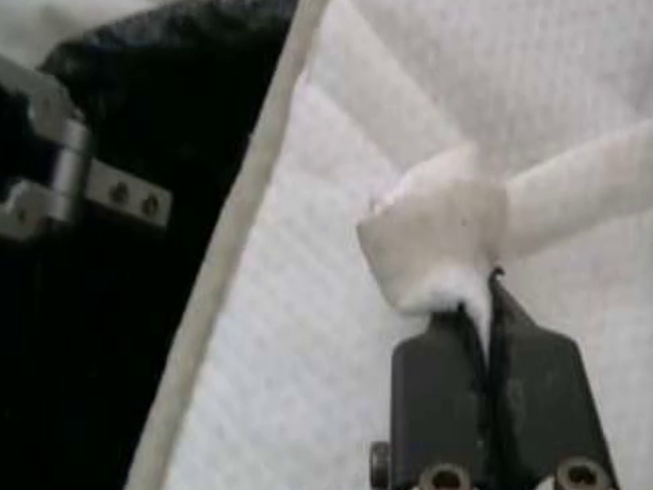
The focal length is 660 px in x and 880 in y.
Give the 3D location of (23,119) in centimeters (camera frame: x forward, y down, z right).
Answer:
(23.9, -3.1, -10.0)

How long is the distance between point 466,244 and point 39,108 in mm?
168

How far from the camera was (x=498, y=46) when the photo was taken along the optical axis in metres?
0.175

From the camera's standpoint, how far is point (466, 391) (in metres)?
0.109

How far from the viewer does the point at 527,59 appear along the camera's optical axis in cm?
17.4

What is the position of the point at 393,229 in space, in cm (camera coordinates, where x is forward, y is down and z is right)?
(13.6, -0.2, 1.4)

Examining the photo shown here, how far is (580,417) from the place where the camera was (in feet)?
0.330

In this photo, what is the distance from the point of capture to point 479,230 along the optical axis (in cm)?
13.7

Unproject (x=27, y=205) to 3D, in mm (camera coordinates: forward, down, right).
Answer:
(240, -9, -100)

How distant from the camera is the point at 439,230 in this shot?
0.135m

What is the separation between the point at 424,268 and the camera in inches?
5.30

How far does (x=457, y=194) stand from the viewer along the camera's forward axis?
136 millimetres

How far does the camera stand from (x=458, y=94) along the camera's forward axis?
0.175 meters
